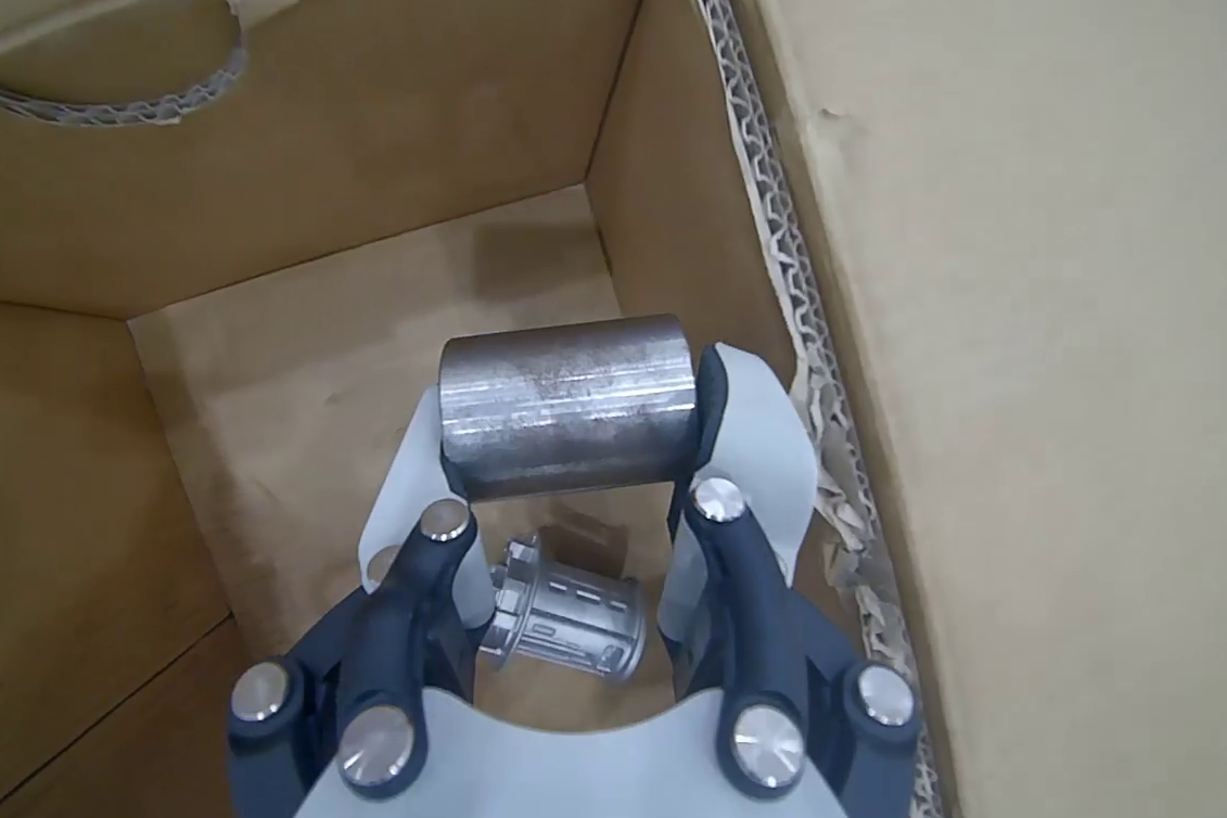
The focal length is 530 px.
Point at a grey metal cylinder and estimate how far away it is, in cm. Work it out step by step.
Location: (565, 406)
Opposite edges: (442, 421), (694, 394)
Size in the image = sqrt((694 - 442)^2 + (421 - 394)^2) = 253 px
Actual size ≈ 5.0 cm
Depth = focal length * actual size / size in the image = 530 * 5.0 / 253 = 10.5 cm
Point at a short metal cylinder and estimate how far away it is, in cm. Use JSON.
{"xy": [571, 616], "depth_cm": 22.0}
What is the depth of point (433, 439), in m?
0.106
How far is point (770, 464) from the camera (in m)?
0.092
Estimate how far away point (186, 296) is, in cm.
22.7
